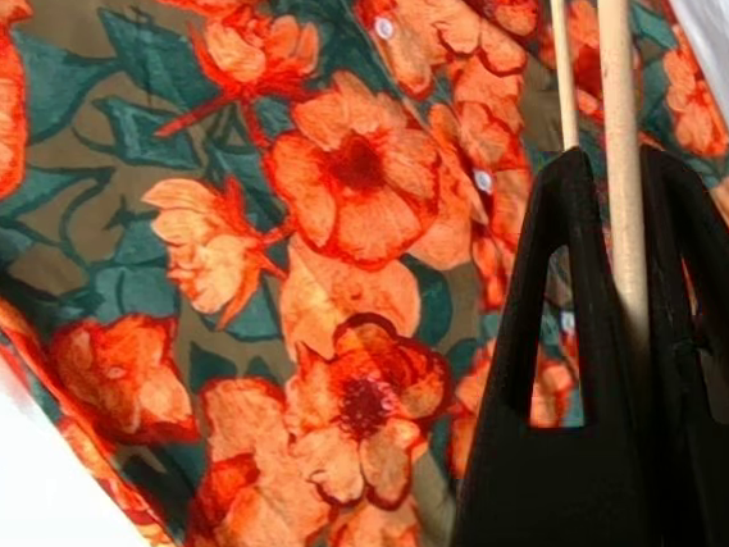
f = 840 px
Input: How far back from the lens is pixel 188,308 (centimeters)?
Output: Around 40.6 centimetres.
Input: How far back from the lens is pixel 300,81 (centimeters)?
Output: Around 43.5 centimetres.
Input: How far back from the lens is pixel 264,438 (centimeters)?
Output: Around 41.5 centimetres.
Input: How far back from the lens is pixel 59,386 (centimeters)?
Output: Around 36.5 centimetres.
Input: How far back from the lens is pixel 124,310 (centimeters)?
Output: Around 39.1 centimetres.
